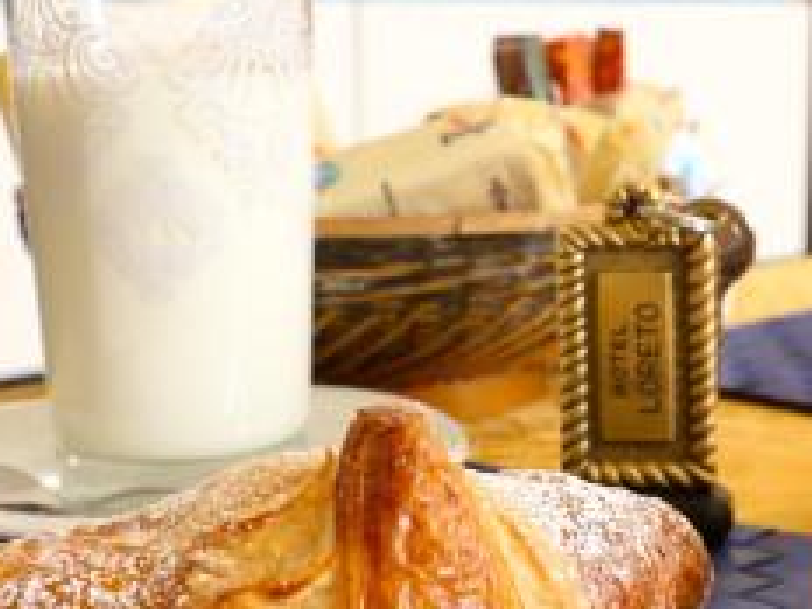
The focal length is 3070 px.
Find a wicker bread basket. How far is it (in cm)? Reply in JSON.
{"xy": [435, 299], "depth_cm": 88.3}
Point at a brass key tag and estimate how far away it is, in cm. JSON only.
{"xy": [642, 355], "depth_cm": 78.0}
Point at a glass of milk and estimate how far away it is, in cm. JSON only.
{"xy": [166, 148], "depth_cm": 74.4}
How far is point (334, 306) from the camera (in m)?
0.883
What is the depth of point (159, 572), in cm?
60.3
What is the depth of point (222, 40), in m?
0.744
